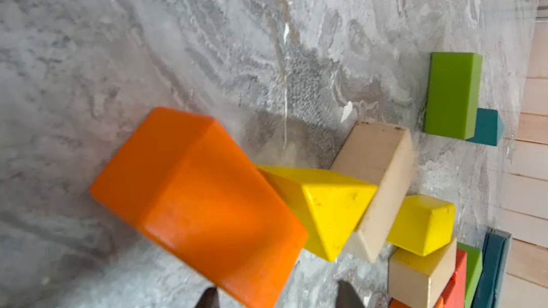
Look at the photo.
the green brick at <454, 69> end-to-end length	58 millimetres
deeper object, the orange block at <181, 182> vs the yellow brick at <326, 197>	the yellow brick
the green brick at <454, 69> depth	250 millimetres
